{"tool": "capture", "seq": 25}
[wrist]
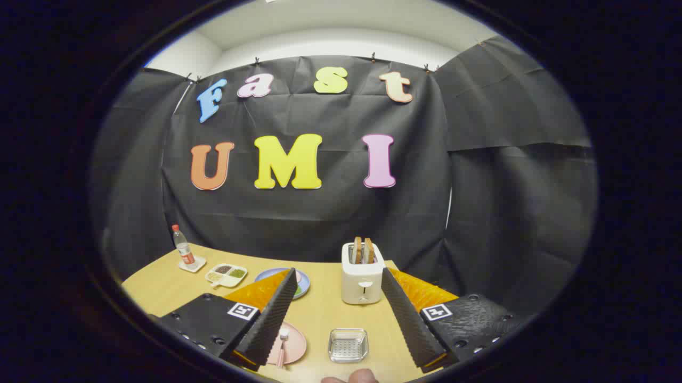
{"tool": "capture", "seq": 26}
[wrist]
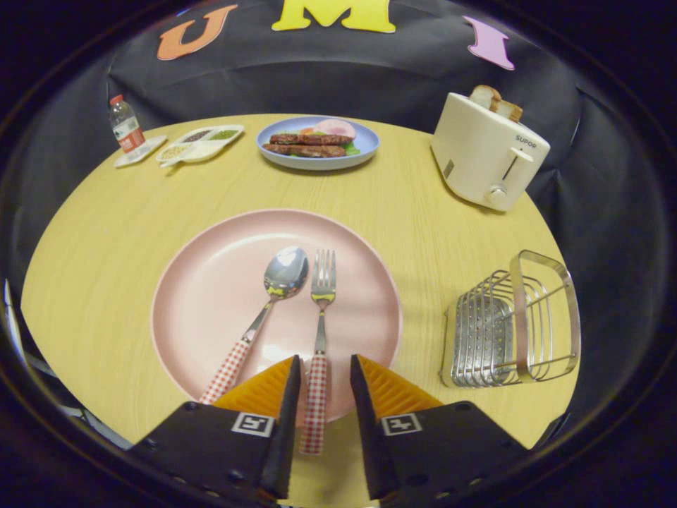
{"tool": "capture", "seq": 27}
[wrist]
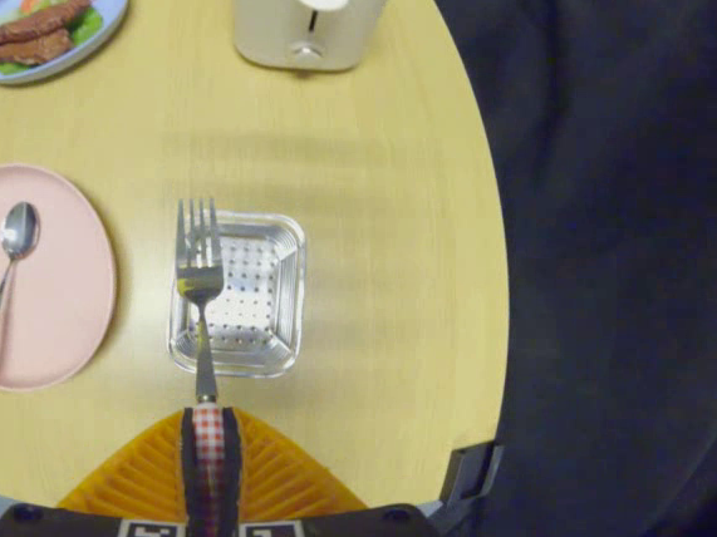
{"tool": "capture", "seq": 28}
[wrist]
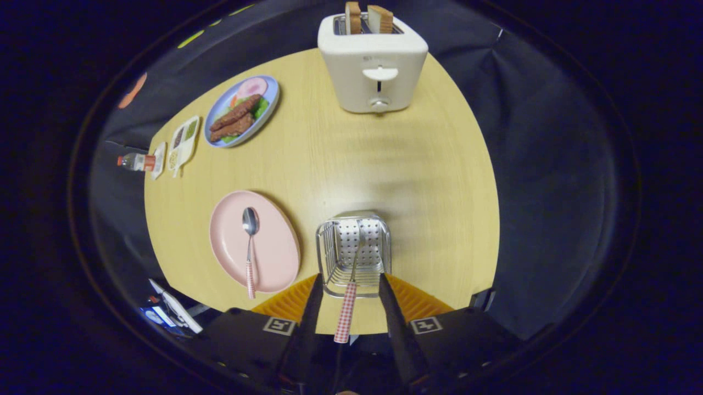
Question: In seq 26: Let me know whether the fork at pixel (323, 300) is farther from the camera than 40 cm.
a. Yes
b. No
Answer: b

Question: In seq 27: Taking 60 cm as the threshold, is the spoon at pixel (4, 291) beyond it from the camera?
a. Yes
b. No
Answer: b

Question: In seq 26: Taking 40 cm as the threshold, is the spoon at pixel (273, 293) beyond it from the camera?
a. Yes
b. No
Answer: b

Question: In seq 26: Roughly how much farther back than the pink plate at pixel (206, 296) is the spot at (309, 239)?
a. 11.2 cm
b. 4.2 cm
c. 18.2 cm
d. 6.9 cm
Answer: b

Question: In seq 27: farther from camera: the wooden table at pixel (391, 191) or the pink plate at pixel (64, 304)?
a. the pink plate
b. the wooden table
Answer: b

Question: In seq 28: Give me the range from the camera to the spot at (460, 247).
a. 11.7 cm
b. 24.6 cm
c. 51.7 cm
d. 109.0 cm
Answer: b

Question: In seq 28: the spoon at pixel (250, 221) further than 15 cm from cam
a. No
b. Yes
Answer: b

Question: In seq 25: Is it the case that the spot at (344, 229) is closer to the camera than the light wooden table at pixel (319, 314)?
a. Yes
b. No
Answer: b

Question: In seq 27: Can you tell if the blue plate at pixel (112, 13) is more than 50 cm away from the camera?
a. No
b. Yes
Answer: a

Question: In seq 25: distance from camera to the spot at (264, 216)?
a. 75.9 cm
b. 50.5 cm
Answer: a

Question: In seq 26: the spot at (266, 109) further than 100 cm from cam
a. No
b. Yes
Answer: a

